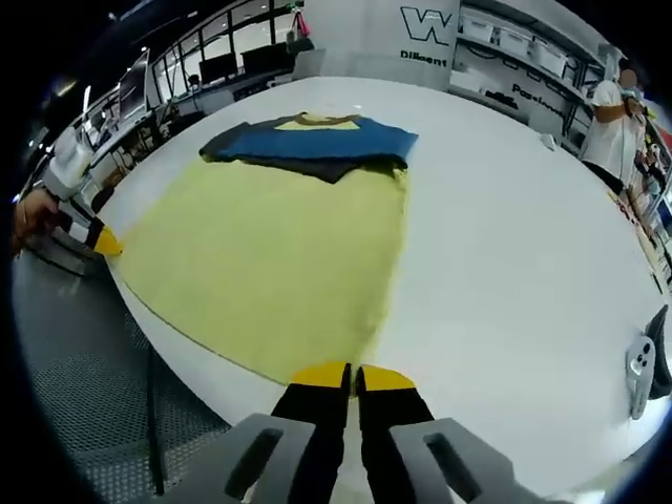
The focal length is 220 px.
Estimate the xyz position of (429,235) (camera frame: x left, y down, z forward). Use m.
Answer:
(-0.074, -0.026, 0.194)

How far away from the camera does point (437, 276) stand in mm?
169

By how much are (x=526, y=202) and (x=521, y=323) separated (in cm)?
20.8

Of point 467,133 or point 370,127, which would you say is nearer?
point 370,127

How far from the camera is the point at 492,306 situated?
152mm

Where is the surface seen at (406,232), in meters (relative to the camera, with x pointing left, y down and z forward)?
(-0.052, -0.028, 0.195)

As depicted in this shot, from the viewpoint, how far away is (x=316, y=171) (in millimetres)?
250

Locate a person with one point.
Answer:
(609, 116)

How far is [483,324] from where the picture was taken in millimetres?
143

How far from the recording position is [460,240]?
0.627ft

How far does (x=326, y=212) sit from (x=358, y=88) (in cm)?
69.7

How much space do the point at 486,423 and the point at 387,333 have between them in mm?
102

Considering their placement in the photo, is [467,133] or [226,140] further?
[467,133]

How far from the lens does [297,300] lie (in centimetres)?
15.6

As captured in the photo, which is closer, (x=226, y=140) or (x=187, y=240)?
(x=187, y=240)

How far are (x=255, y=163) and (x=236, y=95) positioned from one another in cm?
215.4

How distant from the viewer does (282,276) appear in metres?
0.17

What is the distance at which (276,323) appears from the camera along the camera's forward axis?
5.71 inches
